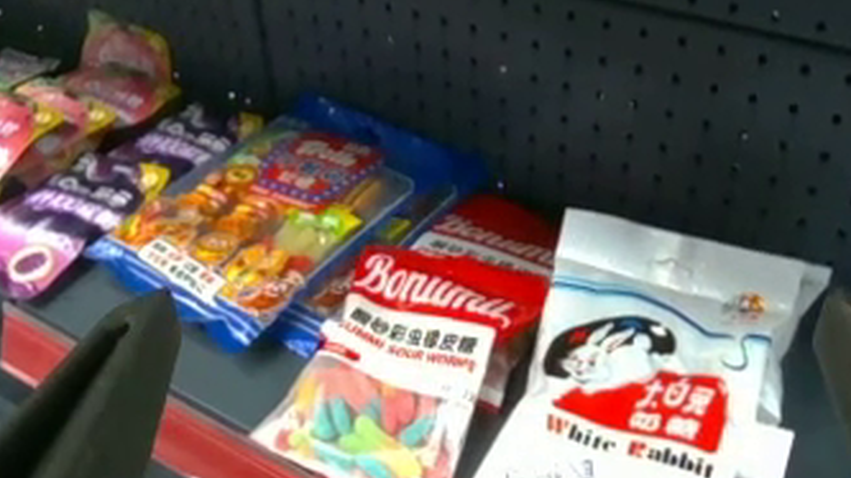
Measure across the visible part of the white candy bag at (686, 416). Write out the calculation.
Physical span: about 14.0 cm
Opposite edges: (529, 377), (787, 442)
Span in pixels = sqrt((787 - 529)^2 + (442 - 377)^2) = 266 px
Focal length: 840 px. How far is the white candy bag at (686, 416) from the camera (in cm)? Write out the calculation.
Distance = focal length * physical span / span in pixels = 840 * 14.0 / 266 = 44.2 cm
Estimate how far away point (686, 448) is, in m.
0.433
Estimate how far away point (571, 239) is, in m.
0.522
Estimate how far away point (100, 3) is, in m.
0.799
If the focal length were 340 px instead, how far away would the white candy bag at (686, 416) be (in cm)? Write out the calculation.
Distance = focal length * physical span / span in pixels = 340 * 14.0 / 266 = 17.9 cm
